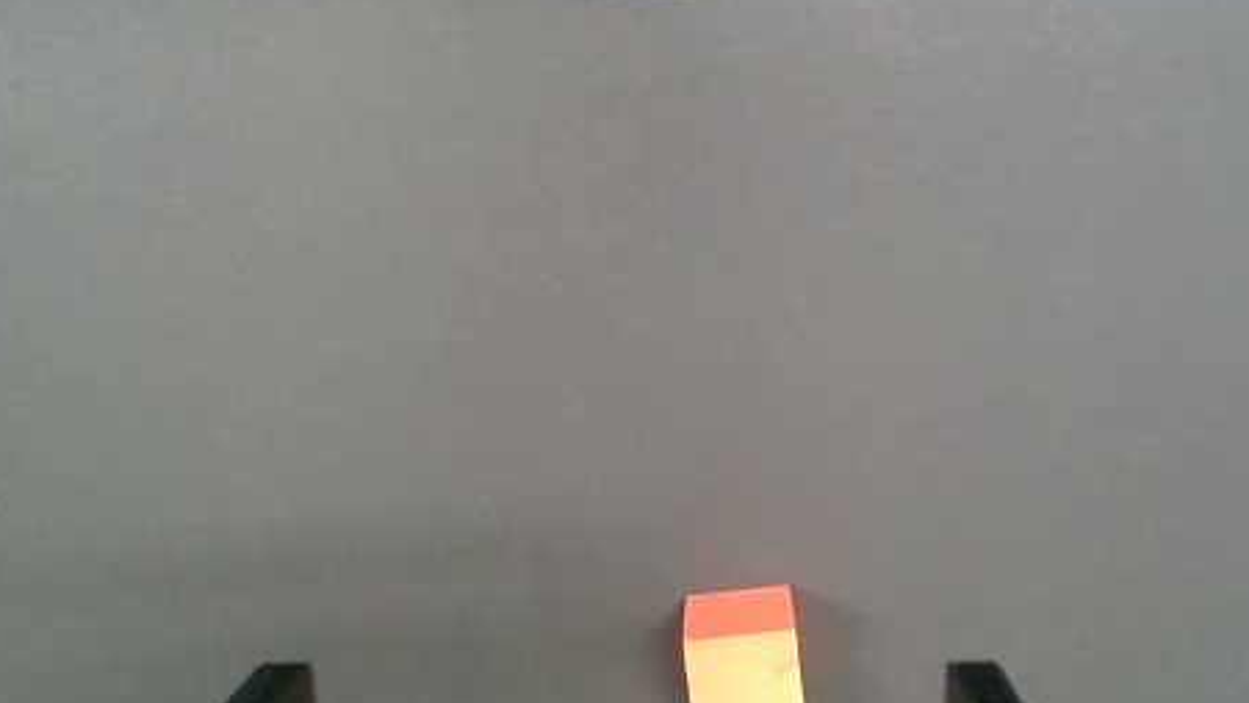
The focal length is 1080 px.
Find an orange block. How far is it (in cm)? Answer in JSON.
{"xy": [743, 665], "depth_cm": 56.8}
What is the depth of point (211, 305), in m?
0.609
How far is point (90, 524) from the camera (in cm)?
63.1
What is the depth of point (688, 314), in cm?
60.1
